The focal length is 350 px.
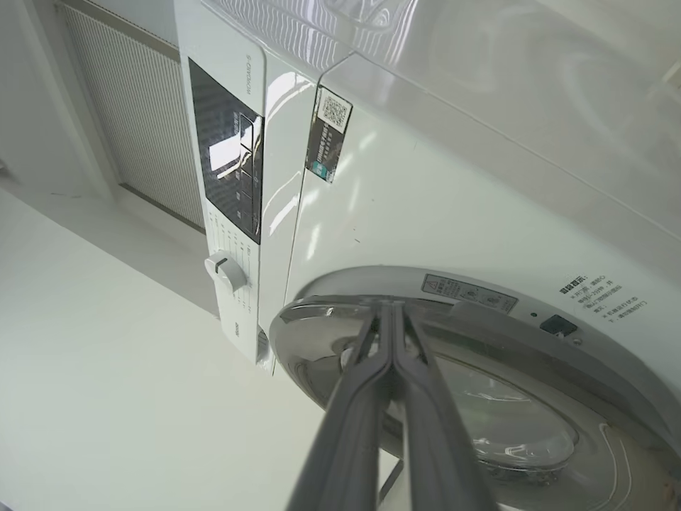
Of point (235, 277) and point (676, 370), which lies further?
point (235, 277)

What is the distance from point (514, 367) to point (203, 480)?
5.085ft

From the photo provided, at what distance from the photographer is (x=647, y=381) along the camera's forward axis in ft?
0.737

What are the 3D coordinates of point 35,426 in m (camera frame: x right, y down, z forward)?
(-1.218, 0.687, 1.506)

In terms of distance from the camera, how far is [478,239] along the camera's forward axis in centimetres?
22.7

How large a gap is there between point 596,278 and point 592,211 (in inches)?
1.63

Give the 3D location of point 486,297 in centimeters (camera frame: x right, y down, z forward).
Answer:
(10.8, 3.0, 25.2)

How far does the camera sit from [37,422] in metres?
1.509

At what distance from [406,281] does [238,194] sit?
181 mm

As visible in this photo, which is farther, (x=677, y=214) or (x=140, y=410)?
(x=140, y=410)

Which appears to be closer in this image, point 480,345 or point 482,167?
point 482,167

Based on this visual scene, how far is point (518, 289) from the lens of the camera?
238 mm

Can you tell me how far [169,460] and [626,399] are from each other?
5.372 ft

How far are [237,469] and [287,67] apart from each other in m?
1.522

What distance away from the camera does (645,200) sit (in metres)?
0.210

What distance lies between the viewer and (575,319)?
229 millimetres

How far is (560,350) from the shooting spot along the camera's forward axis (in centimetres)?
22.1

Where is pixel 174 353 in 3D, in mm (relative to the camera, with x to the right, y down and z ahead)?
(-671, 398, 1521)

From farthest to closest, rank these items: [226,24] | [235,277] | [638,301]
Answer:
1. [235,277]
2. [226,24]
3. [638,301]

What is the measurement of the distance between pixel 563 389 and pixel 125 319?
1.706 meters

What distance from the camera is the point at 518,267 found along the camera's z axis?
0.225m

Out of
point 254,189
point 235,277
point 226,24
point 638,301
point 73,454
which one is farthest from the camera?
point 73,454

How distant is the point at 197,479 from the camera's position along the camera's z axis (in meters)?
1.410
